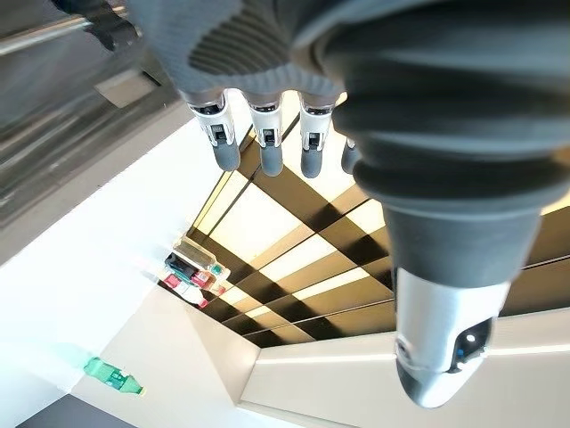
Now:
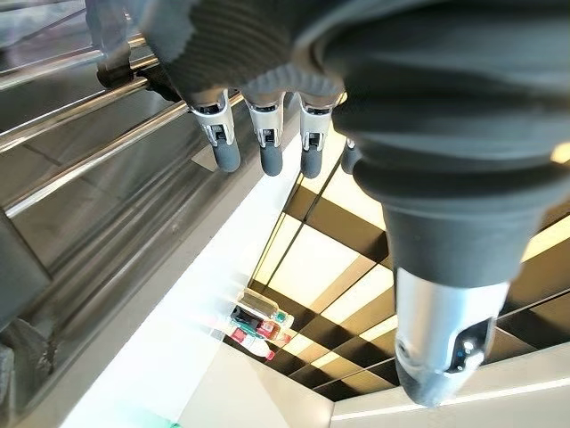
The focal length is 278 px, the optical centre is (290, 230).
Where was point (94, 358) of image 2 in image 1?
out of view
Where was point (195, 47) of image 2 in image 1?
on the gripper
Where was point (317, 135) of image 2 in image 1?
on the gripper
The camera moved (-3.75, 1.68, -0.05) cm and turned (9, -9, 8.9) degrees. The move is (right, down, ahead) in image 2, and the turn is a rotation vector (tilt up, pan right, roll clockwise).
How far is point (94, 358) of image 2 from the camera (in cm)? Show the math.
Match in image 1: out of view, so can't triangulate
Depth ≈ 12.3 cm
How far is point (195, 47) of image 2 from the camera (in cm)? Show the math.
Match in image 1: it moves with the camera, so can't triangulate
Depth ≈ 7.8 cm
